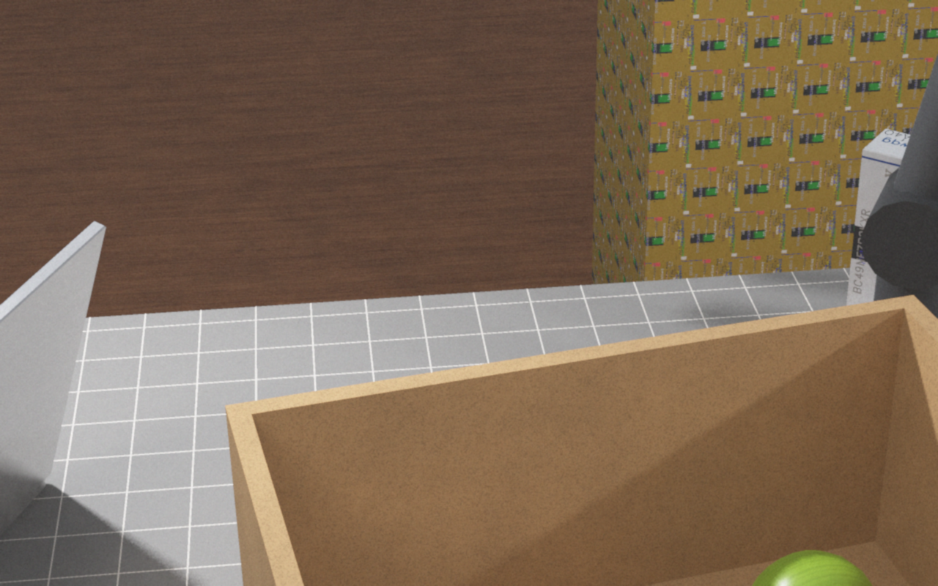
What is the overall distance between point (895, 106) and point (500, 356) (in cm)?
130.4

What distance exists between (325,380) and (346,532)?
0.298 metres

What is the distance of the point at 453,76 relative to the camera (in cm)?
380.1

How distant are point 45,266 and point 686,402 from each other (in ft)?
1.213

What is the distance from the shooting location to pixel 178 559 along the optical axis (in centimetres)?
110.2

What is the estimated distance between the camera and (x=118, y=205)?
330.2 cm

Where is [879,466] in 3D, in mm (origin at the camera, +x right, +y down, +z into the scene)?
(246, 105, 1072)

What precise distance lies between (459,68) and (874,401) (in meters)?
2.857

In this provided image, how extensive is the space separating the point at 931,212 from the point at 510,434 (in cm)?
29.5

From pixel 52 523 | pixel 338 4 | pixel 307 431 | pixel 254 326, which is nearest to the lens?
pixel 307 431

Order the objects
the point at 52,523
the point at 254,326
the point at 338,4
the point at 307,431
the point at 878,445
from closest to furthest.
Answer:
1. the point at 307,431
2. the point at 878,445
3. the point at 52,523
4. the point at 254,326
5. the point at 338,4

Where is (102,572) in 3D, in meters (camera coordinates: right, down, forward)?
(-0.224, 0.171, 1.092)

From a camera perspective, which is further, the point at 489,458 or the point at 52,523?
the point at 52,523

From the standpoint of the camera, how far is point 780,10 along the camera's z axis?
2352 millimetres

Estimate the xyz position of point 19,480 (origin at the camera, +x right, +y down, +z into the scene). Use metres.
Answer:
(-0.280, 0.117, 1.113)

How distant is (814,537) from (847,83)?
1429mm

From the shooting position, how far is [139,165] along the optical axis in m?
3.449

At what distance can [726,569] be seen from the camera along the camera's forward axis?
108.0 centimetres

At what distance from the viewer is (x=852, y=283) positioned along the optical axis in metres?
1.224

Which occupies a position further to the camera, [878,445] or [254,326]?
[254,326]

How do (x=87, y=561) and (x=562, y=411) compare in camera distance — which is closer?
(x=562, y=411)

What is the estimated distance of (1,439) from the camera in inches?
41.21

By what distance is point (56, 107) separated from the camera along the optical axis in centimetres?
369.4
